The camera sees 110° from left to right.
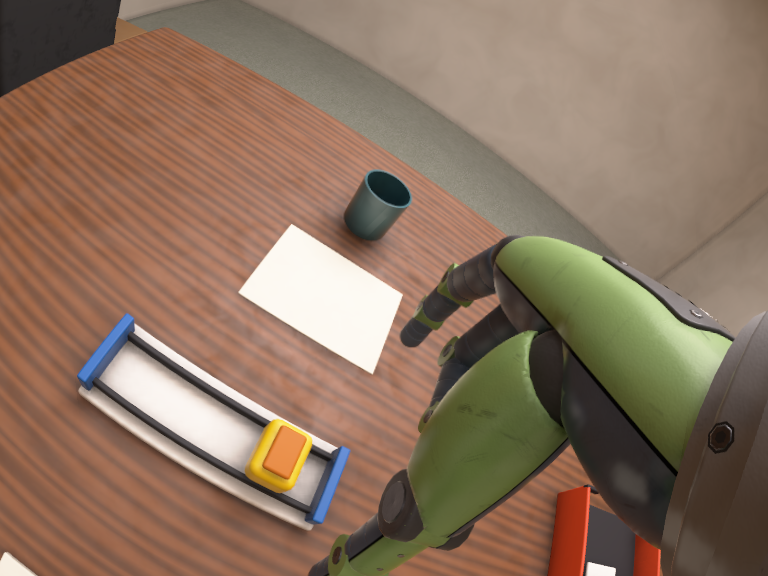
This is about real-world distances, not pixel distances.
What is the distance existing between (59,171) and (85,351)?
24.2 centimetres

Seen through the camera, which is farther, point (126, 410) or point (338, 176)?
point (338, 176)

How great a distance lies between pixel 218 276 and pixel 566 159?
10.470 feet

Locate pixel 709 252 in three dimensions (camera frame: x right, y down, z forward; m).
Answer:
(2.982, -0.325, 2.801)

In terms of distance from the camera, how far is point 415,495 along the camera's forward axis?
90 millimetres

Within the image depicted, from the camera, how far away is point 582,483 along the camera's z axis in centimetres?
49.3

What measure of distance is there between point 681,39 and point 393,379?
10.600 feet

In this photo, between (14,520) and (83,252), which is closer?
(14,520)

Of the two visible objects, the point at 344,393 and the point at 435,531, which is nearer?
the point at 435,531

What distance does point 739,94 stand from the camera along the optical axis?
1963 mm

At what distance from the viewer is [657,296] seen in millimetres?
65

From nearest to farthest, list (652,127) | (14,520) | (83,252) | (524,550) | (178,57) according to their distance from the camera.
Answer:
(14,520), (83,252), (524,550), (178,57), (652,127)

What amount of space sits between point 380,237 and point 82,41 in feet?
5.21

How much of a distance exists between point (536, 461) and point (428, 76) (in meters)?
3.23

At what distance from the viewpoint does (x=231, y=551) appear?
26.4cm

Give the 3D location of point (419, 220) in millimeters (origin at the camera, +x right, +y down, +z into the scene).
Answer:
(57, -109, 635)

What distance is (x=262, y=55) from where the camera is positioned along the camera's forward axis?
224.4 centimetres

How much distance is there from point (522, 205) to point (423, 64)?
52.39 inches

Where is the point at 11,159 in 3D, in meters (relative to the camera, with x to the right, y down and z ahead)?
(-0.461, -0.159, 0.323)

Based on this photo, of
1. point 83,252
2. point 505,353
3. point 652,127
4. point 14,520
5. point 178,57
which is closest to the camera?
point 505,353

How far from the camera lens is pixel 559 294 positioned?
0.08 metres

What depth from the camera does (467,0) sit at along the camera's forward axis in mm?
2312

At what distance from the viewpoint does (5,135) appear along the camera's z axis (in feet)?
1.08
